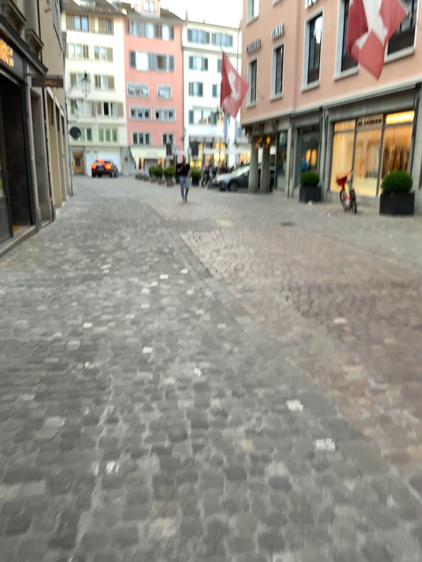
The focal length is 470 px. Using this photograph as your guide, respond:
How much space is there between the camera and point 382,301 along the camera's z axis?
4.58 metres

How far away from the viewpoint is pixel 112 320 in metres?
3.99

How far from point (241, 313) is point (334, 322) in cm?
81

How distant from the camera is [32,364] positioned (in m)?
3.09

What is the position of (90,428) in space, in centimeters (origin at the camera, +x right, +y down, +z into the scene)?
(-60, 77, 235)

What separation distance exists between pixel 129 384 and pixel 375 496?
1509 millimetres

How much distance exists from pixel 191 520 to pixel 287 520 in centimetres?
36

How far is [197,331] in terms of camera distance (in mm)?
3793

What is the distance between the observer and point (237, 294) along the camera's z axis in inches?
193

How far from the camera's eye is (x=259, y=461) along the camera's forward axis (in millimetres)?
2127

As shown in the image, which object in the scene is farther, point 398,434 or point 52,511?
point 398,434

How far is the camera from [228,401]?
267 cm

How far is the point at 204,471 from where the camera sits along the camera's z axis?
203 cm

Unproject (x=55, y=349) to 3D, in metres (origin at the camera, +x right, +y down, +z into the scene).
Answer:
(-1.11, 0.53, 3.35)

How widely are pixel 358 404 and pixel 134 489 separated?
4.49ft

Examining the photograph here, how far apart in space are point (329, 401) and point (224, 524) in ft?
3.81

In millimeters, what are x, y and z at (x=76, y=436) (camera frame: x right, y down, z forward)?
(-644, 784, 2273)

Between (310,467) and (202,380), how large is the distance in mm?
994

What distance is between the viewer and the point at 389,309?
4.30 meters
